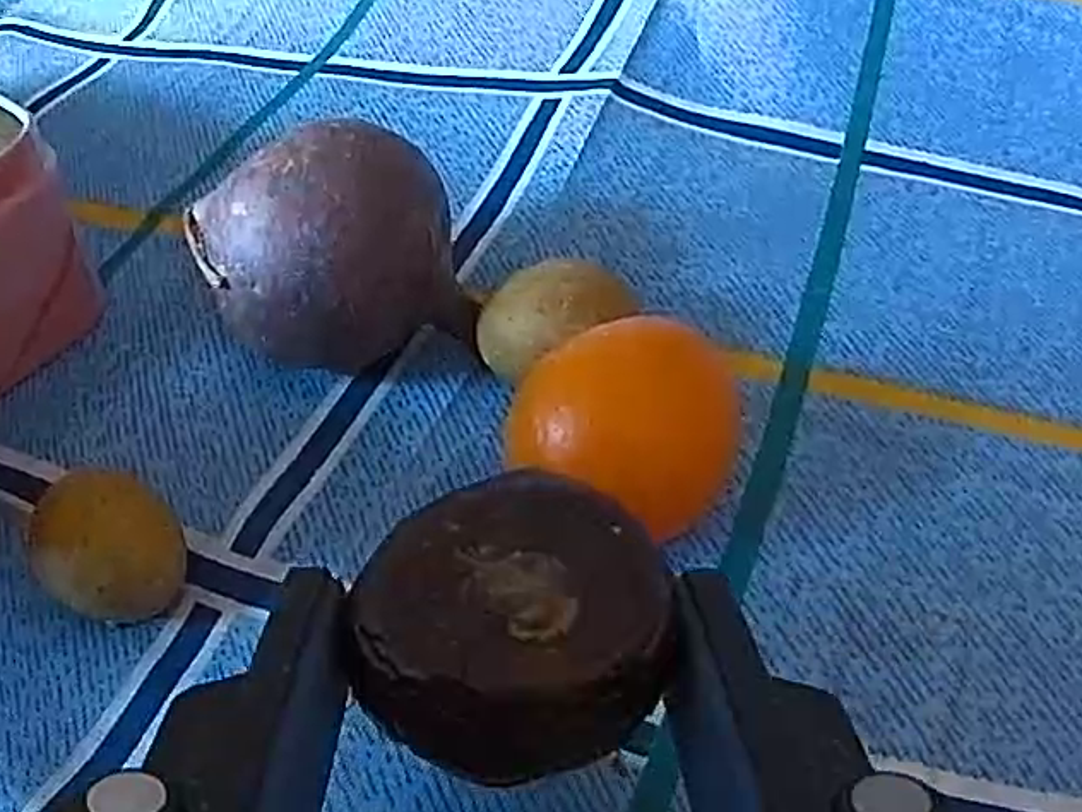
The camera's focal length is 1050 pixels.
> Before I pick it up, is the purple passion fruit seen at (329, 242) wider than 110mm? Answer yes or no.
no
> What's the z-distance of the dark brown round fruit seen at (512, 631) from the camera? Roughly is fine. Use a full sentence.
The distance between the lens and the dark brown round fruit seen at (512, 631) is 104mm.
